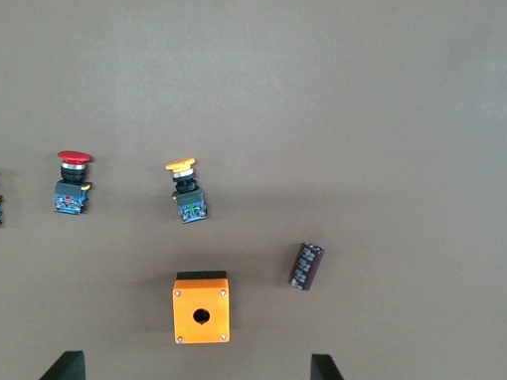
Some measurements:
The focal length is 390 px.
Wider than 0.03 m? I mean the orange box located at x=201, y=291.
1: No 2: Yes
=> 2
